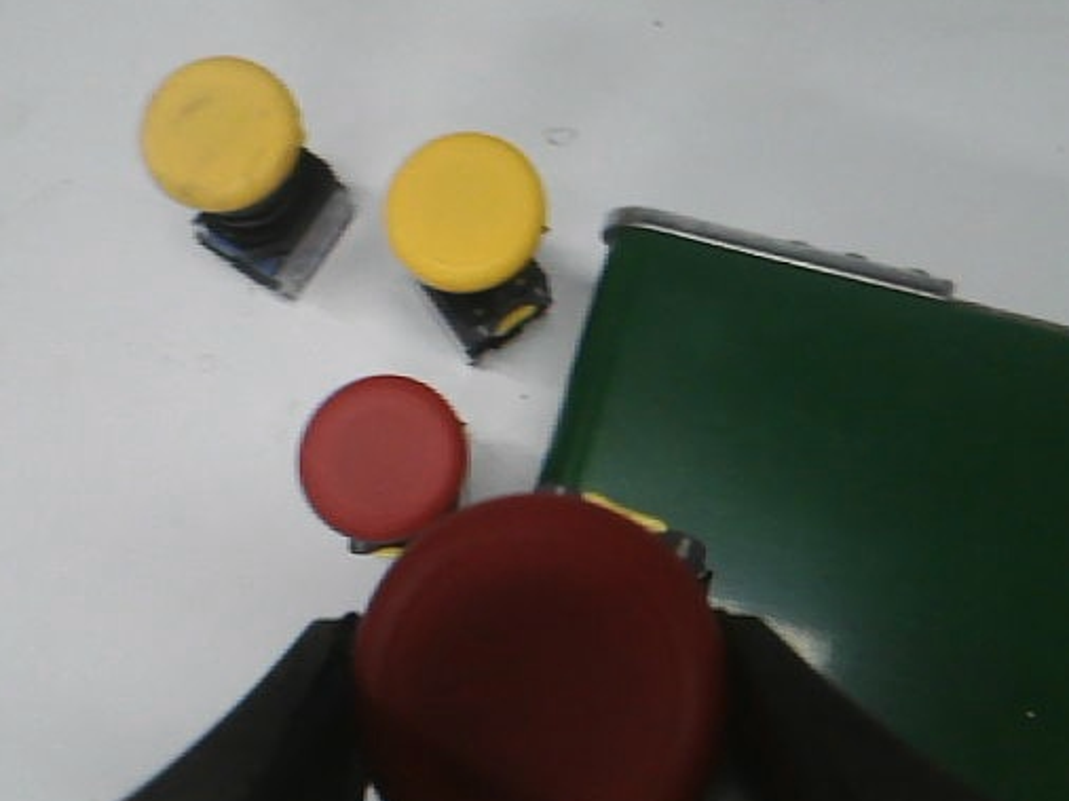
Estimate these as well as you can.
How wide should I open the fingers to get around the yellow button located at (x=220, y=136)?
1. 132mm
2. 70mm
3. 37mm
3

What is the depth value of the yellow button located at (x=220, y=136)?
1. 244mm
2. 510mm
1

